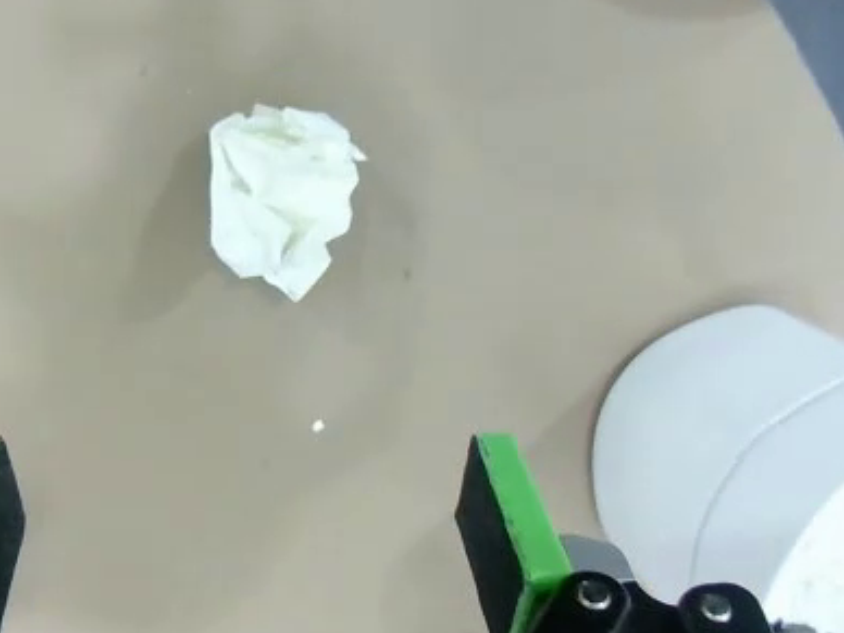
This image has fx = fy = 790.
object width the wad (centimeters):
5.2
